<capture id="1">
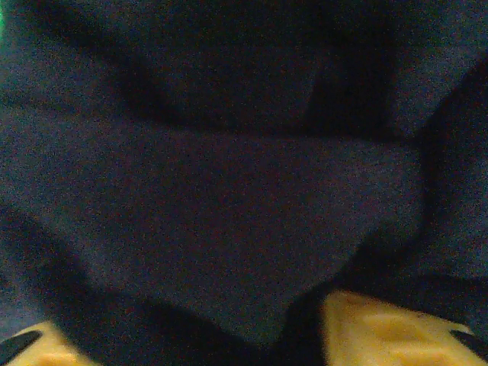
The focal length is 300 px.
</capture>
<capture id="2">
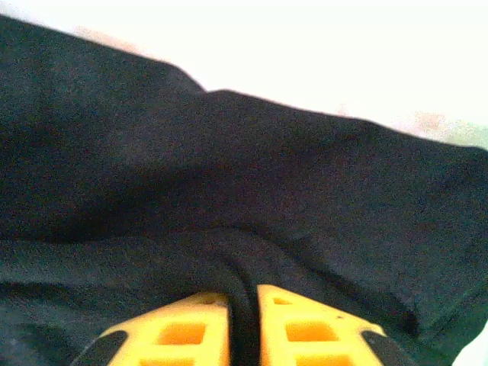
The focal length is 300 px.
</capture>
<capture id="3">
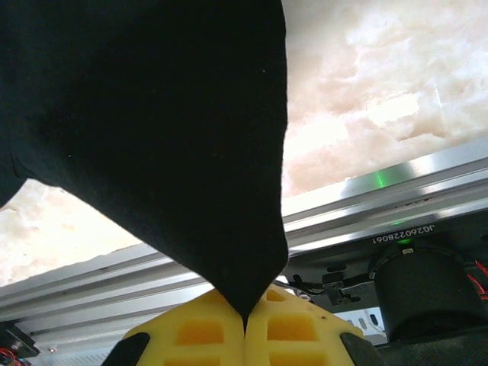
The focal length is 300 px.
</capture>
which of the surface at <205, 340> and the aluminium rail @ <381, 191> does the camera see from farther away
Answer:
The aluminium rail @ <381, 191>.
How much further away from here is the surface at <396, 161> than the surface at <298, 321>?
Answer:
0.128 m.
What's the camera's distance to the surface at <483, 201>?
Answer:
0.202 m.
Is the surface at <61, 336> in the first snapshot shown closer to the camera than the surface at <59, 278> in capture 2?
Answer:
Yep.
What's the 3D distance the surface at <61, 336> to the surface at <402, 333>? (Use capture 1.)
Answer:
0.073 m.
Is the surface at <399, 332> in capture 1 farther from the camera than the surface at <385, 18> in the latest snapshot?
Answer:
Nope.
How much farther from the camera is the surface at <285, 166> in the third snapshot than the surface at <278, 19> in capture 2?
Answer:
0.103 m.
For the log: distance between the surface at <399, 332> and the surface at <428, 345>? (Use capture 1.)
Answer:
0.008 m.
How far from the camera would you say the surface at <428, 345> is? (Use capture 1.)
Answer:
0.059 m.
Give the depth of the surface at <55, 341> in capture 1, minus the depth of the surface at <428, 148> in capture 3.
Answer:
-0.129 m.
